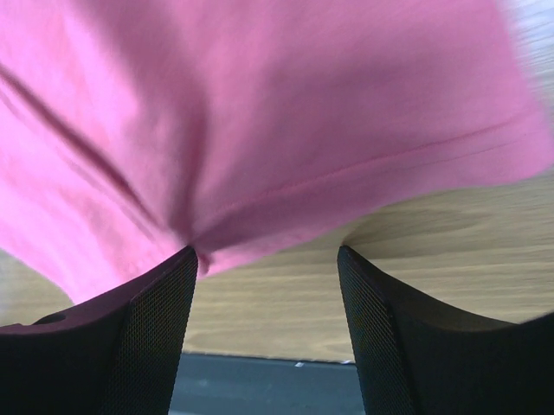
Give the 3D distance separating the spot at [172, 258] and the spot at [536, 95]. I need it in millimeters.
roughly 127 mm

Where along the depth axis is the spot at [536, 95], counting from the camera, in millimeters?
roughly 90 mm

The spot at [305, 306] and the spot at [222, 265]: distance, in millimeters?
roughly 50 mm

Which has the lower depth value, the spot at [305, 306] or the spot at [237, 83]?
the spot at [237, 83]

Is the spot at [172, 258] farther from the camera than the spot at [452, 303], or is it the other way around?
the spot at [452, 303]

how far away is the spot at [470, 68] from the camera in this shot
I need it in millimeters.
roughly 90 mm

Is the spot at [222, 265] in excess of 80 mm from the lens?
yes

